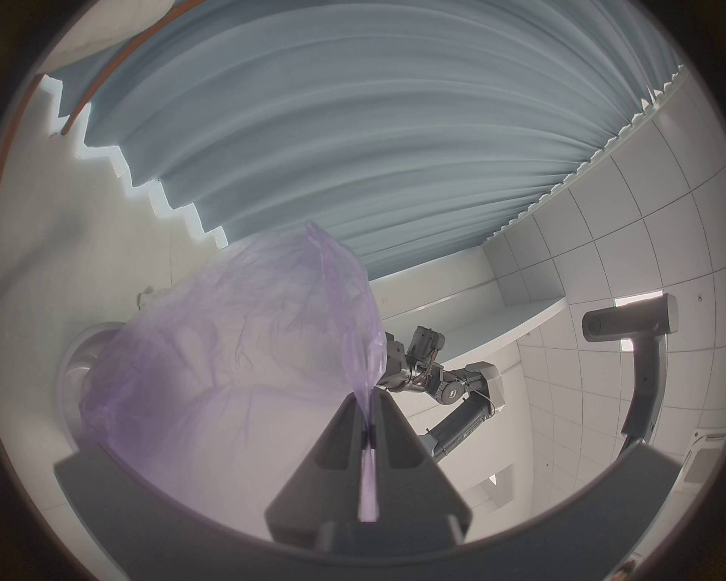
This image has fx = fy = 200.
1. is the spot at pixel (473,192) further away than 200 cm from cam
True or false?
False
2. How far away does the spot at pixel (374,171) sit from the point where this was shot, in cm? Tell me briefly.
The spot at pixel (374,171) is at a depth of 71.9 cm.
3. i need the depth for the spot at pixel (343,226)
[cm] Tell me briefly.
The distance between the lens and the spot at pixel (343,226) is 112.9 cm.
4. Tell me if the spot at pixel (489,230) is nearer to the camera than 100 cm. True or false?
False
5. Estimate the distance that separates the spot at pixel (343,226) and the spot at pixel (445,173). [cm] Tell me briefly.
Between the spot at pixel (343,226) and the spot at pixel (445,173), the distance is 63.0 cm.
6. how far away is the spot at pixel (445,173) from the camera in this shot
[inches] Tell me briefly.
Measured from the camera, the spot at pixel (445,173) is 33.2 in away.
